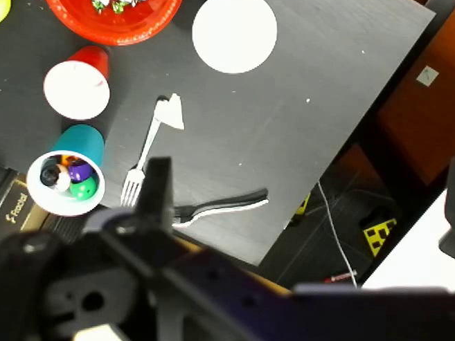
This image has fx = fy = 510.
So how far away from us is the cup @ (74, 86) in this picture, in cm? Somewhere near 63.9 centimetres.
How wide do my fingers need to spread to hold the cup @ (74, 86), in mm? I'd say 78 millimetres.
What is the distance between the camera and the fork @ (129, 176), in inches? It's about 31.2 inches away.
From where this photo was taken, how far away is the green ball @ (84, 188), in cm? Estimated at 68.7 centimetres.
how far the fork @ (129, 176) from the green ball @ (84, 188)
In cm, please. Around 11.5 centimetres, point to point.
